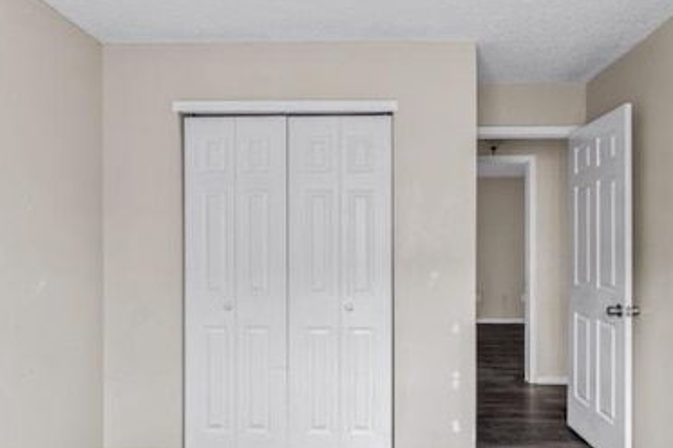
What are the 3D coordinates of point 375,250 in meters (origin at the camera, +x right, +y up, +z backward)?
(0.23, -0.15, -3.03)

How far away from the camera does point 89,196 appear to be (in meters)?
3.00

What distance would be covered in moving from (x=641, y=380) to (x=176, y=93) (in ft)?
10.0

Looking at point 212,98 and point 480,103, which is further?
point 480,103

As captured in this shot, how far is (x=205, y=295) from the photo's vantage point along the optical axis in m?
3.11

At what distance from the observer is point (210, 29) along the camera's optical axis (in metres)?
2.91

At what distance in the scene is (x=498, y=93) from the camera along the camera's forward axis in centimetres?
380

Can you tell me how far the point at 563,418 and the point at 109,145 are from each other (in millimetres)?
3525

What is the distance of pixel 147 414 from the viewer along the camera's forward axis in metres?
3.06

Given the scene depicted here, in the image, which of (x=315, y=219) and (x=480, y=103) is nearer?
(x=315, y=219)

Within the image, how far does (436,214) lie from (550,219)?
88.7 inches

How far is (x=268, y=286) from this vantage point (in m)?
3.09

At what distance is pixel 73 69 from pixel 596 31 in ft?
8.99

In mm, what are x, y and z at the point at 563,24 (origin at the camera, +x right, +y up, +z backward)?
(1170, 1022, -2731)

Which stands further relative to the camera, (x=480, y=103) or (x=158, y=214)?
(x=480, y=103)

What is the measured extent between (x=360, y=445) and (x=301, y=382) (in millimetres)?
495

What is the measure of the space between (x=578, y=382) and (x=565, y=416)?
1.76 ft

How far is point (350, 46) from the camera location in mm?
3037

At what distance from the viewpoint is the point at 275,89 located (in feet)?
10.1

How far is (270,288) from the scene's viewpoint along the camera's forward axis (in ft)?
10.1

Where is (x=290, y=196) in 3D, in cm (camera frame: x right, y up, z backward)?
(-26, 15, -308)
